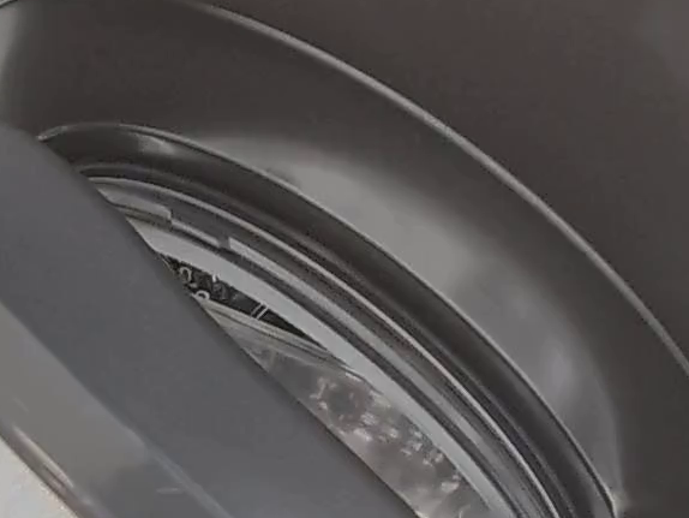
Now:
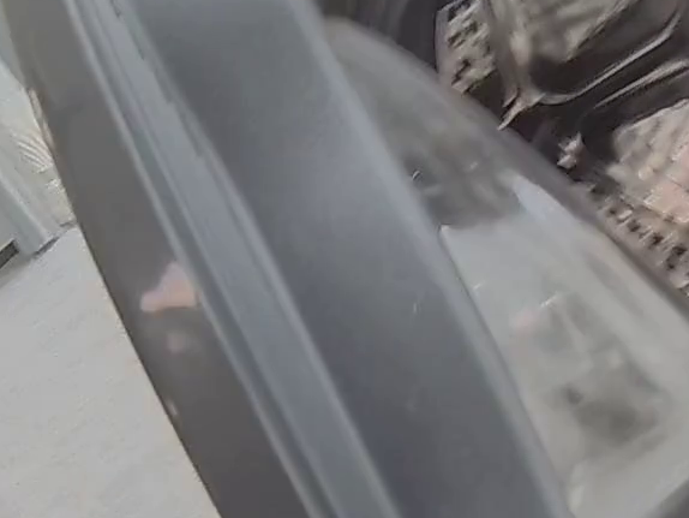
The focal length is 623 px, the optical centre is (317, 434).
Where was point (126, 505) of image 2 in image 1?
out of view
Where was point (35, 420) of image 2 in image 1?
out of view
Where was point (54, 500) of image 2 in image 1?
out of view
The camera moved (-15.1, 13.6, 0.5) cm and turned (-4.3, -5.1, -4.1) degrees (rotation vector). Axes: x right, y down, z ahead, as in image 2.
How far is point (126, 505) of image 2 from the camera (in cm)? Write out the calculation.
Match in image 1: out of view, so can't triangulate
Depth ≈ 117.6 cm
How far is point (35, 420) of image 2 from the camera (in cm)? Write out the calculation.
Match in image 1: out of view, so can't triangulate
Depth ≈ 170.2 cm
